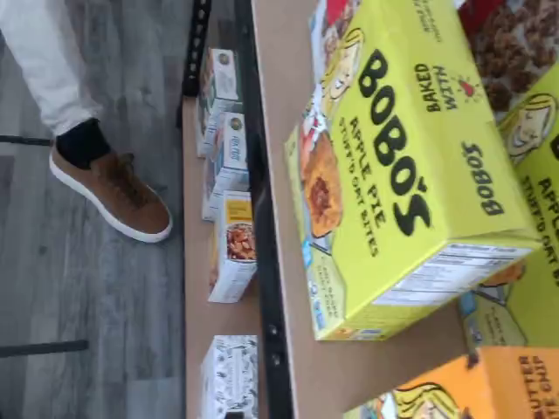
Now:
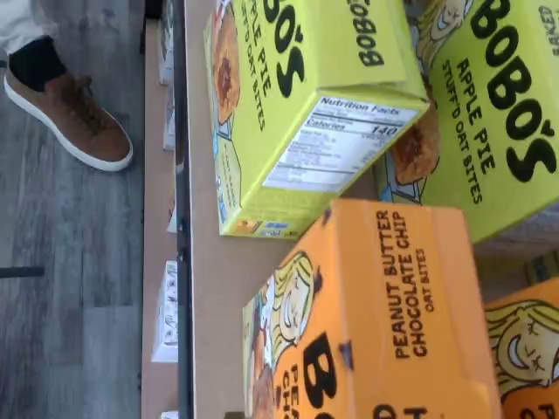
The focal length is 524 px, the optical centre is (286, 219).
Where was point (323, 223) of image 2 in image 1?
[468, 367]
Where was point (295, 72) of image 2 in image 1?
[418, 217]
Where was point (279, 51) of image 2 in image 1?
[397, 193]
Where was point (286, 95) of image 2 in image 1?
[407, 234]
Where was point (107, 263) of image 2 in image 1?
[149, 334]
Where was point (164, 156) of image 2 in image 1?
[203, 226]
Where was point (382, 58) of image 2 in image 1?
[501, 207]
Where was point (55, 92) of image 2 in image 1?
[100, 169]
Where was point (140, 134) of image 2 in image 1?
[177, 205]
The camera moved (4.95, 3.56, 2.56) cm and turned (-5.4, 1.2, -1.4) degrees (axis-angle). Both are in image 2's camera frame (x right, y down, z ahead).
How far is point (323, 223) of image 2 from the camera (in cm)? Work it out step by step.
Same point in image 1: (468, 367)
Lens distortion: small
Corrected for the turn = (468, 367) rotated by (5.4, -1.2, 1.4) degrees = (449, 318)
Disparity in x = 449 − 323 = 126 px
Pixels from centre = 449 − 286 = 163 px
Depth = (focal length × move right − pixels from centre × move ahead) ÷ disparity = (524 × 4.95 − 163 × 2.56) ÷ 126 = (2593.8 − 417.28) ÷ 126 = 2176.52 ÷ 126 = 17.3 cm
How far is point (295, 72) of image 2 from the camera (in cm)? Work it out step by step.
Same point in image 1: (418, 217)
Lens distortion: small
Corrected for the turn = (418, 217) rotated by (5.4, -1.2, 1.4) degrees = (408, 171)
Disparity in x = 408 − 295 = 113 px
Pixels from centre = 408 − 286 = 122 px
Depth = (focal length × move right − pixels from centre × move ahead) ÷ disparity = (524 × 4.95 − 122 × 2.56) ÷ 113 = (2593.8 − 312.32) ÷ 113 = 2281.48 ÷ 113 = 20.2 cm
